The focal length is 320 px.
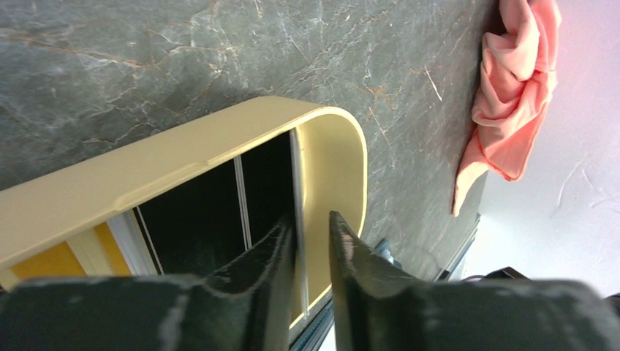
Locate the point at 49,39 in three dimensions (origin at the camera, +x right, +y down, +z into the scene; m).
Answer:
(-0.075, -0.039, 0.089)

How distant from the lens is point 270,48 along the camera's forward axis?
14.7 cm

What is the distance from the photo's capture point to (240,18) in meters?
0.131

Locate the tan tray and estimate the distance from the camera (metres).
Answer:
(219, 139), 0.101 metres

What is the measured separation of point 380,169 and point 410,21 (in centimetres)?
11.7

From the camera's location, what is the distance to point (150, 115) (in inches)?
4.55

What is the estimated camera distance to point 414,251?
0.427m

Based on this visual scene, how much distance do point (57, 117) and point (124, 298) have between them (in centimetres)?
9.2

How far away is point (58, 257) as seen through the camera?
0.318 feet

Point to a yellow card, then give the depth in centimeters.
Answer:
(51, 263), 9.6 centimeters

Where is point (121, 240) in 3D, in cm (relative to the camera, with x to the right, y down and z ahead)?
(-6.9, 2.3, 11.1)

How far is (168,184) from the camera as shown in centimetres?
8.1

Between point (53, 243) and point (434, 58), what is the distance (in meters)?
0.301

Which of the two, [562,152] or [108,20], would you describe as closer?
[108,20]

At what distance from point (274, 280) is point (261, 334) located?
19 mm

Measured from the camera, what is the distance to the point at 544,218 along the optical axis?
66.9cm

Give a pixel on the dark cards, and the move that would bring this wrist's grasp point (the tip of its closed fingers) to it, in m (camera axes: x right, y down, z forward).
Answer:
[190,219], offset (-0.049, -0.001, -0.020)

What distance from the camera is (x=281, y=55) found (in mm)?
153

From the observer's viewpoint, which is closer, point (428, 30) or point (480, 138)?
point (428, 30)

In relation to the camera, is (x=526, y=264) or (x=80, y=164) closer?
(x=80, y=164)
